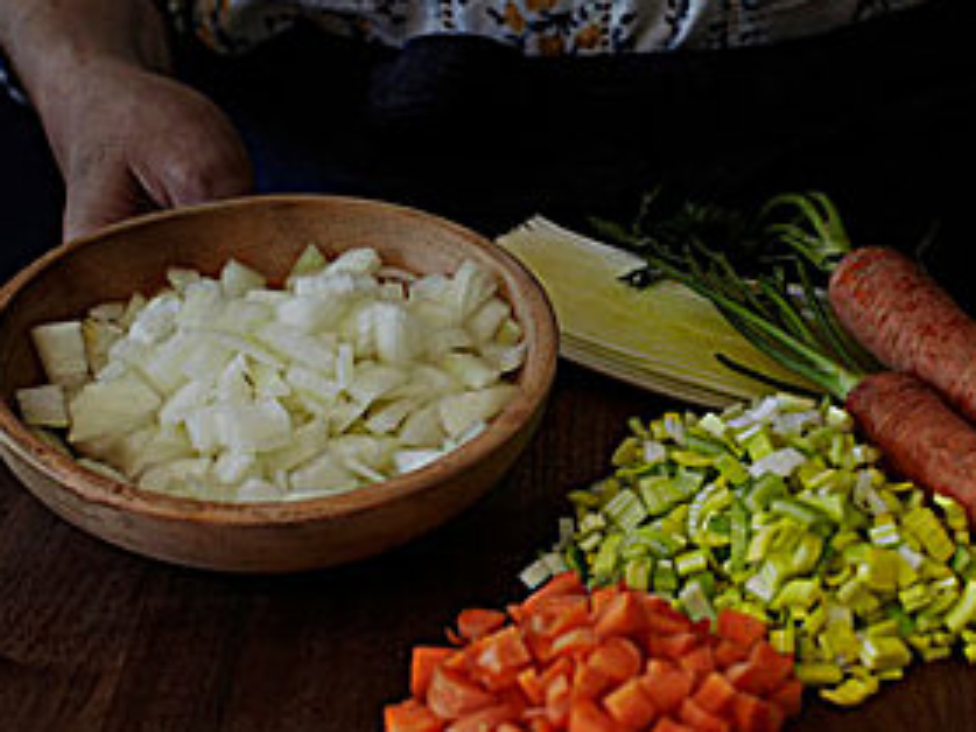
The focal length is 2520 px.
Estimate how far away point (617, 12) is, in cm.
98.7
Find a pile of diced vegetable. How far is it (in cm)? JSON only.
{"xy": [802, 548], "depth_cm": 81.1}
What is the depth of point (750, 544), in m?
0.817
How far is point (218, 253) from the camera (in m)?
0.923
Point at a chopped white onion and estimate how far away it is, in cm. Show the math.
Location: (278, 376)
Endpoints: (19, 404), (522, 351)
Size in pixels = sqrt((522 - 19)**2 + (404 - 351)**2) = 506 px
True size ~ 17.0 cm
Distance = focal length * true size / size in pixels = 2520 * 17.0 / 506 = 84.7 cm
